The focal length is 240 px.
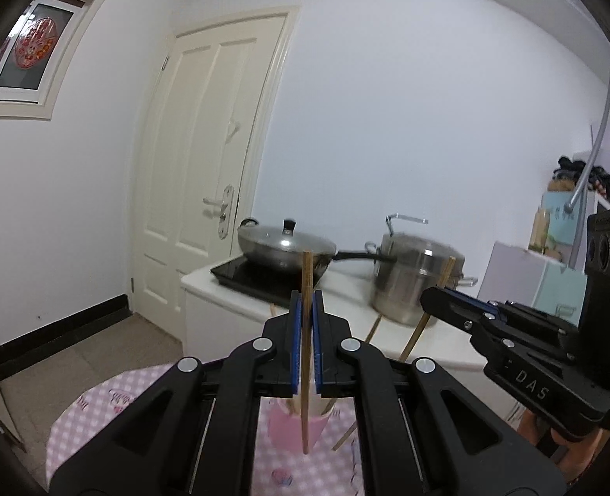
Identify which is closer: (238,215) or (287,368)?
(287,368)

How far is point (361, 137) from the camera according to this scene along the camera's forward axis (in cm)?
87.7

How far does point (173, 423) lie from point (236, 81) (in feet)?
4.234

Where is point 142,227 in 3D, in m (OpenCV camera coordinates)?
(-1.020, -0.118, 1.265)

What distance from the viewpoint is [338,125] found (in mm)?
889

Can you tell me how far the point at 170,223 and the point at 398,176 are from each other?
116.8 centimetres

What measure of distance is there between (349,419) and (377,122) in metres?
0.977

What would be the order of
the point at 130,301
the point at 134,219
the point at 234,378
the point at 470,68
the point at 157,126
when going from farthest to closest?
1. the point at 130,301
2. the point at 134,219
3. the point at 157,126
4. the point at 470,68
5. the point at 234,378

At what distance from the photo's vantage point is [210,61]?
3.170 ft

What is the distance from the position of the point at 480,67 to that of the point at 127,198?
7.009 feet

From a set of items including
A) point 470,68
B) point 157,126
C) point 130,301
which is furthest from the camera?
point 130,301

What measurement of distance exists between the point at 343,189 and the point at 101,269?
157.1 centimetres

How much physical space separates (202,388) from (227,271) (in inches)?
24.21

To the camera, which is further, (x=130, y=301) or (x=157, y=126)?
(x=130, y=301)

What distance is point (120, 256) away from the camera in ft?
4.345

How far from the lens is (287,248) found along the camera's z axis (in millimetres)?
634

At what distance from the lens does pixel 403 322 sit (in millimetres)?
625

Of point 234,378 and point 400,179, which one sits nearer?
point 234,378

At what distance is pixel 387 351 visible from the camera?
493 millimetres

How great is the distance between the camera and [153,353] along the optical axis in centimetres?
114.0

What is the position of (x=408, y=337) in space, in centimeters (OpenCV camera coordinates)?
(26.9, 23.7, 56.0)

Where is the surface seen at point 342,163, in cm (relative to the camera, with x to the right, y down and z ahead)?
(14.9, -33.7, 91.6)

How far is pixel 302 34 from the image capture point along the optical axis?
830 mm
